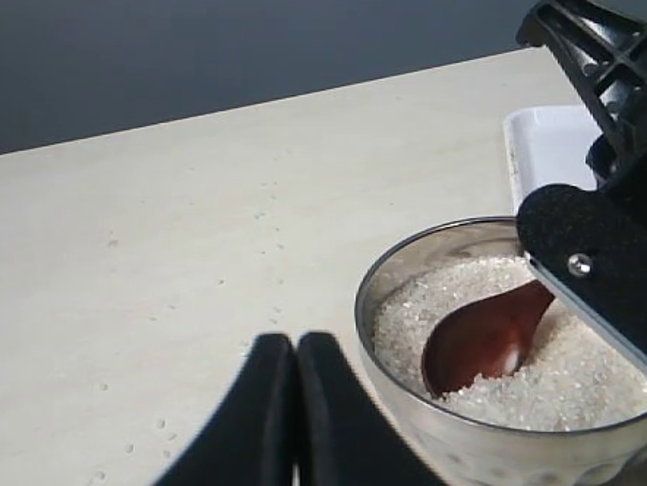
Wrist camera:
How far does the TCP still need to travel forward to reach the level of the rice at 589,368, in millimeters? 189 mm
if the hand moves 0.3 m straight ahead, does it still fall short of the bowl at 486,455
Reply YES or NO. NO
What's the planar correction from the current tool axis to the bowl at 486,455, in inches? Right 3.0 in; down 4.8 in
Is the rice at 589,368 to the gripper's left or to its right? Right
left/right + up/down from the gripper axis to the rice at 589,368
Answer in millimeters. Right 140 mm; down 122 mm
